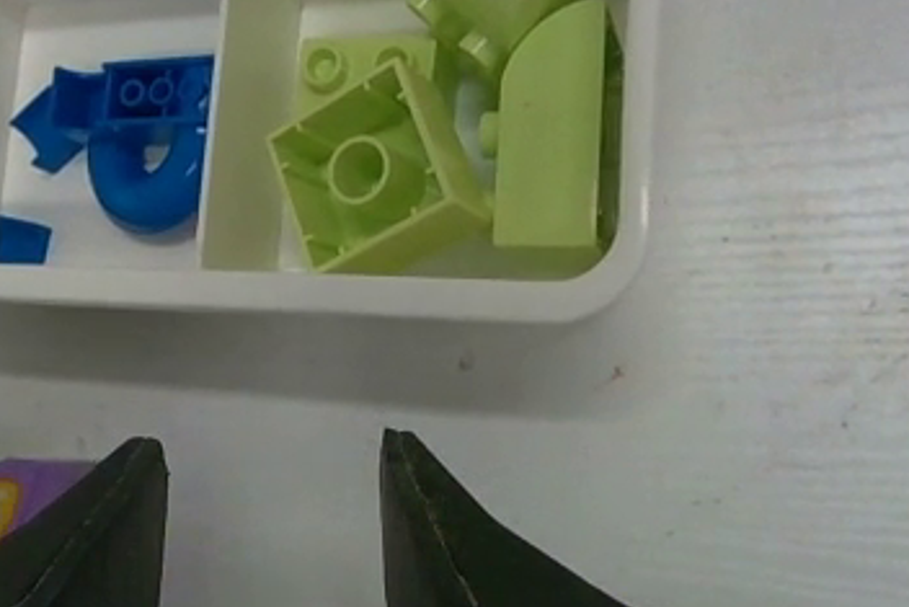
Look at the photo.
Is the green block at pixel column 380, row 182 left or right of the fingertips from this viewpoint? Answer: right
After a forward step of 8 centimeters, would the gripper's fingertips sit beyond the green block at pixel column 380, row 182? Answer: yes
